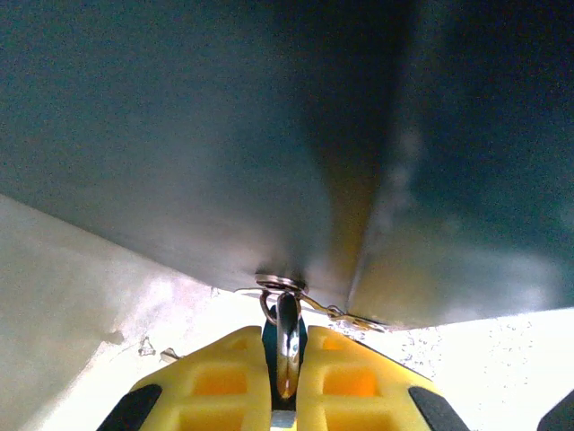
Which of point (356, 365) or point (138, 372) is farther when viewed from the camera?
point (138, 372)

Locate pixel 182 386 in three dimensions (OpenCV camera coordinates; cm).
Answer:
(-1.8, 3.0, 6.3)

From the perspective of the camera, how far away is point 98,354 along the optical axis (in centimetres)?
9.4

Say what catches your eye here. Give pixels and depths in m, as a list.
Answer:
- silver shackle (288, 329): 0.074 m

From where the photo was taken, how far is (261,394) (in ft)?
0.20

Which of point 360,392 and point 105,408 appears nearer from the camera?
point 360,392

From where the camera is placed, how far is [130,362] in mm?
110

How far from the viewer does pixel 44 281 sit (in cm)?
7.3

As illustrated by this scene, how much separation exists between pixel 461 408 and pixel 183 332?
618 mm

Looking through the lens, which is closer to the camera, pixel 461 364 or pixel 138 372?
pixel 138 372

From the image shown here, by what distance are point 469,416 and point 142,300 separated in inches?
26.01

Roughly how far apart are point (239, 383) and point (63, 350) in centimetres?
4.4

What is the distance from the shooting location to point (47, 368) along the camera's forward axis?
0.08 m

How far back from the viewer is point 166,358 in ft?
0.44

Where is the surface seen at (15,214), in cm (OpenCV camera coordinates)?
(-4.9, -0.1, 6.4)

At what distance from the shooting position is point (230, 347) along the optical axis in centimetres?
7.9

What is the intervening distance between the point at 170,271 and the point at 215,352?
0.178 ft

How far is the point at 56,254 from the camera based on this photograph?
0.07 m
